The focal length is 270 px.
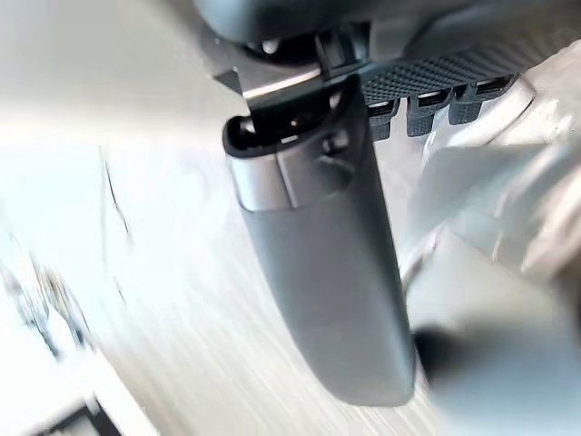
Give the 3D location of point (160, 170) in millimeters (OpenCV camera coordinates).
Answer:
(-395, -149, 794)

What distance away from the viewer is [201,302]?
32.23 inches

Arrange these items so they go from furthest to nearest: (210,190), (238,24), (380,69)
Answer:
1. (210,190)
2. (380,69)
3. (238,24)

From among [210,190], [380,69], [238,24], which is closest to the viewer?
[238,24]

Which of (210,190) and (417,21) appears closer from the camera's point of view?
(417,21)

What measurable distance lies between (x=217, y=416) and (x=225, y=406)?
2.08 inches

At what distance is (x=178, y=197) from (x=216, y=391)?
597mm

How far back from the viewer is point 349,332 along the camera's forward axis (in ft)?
0.23

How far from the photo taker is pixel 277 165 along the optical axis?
0.159 ft

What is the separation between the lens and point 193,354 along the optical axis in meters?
0.85

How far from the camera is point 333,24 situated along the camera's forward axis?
4.2cm

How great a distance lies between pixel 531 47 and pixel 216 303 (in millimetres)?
850

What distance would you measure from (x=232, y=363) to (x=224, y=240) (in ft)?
1.22

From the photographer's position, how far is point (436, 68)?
5.8cm

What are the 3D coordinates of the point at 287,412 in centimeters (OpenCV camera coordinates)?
(-2.6, 53.8, 77.1)

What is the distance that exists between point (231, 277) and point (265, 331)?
178 mm

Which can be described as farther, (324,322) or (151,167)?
(151,167)

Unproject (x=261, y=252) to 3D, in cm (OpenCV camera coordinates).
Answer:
(-0.8, 0.7, 6.0)

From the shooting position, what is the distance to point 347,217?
53mm

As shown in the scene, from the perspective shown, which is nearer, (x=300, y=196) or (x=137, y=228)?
(x=300, y=196)

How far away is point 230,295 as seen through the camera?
2.582ft

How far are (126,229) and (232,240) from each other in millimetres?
371

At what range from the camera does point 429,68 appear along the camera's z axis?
59mm
